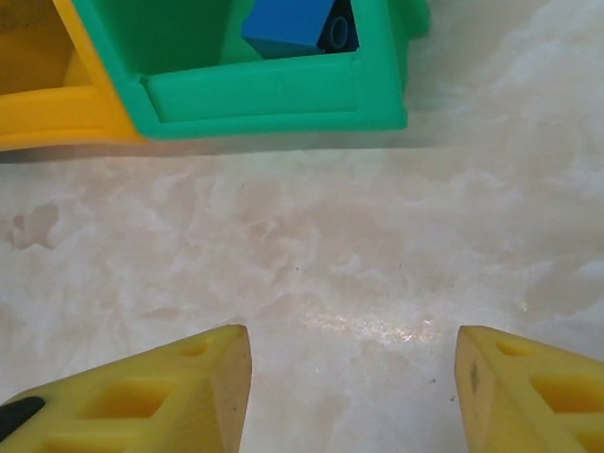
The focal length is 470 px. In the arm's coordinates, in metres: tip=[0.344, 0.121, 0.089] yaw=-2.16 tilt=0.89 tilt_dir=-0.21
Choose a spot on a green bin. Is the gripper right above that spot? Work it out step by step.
Green bin: pixel (269, 96)
Going straight down, the gripper lands at: (446, 349)
Gap right in the image ≈ -0.050 m
Gap up in the image ≈ 0.087 m
Image right, in the arm's axes = (cos(yaw), sin(yaw)) = (cos(-2.16), sin(-2.16)) = (-0.556, -0.831)
Image up, in the arm's axes = (-sin(yaw), cos(yaw)) = (0.831, -0.556)
Move = gap right × image right + gap up × image up = -0.050 × (-0.556, -0.831) + 0.087 × (0.831, -0.556) = (0.100, -0.007) m
Goal = tip + move = (0.344, 0.121) + (0.100, -0.007) = (0.444, 0.114) m
Length of the move = √(0.100² + (-0.007)²) = 0.100 m
Lined up (within 0.02 m)? 0.100 ≥ 0.02, so no
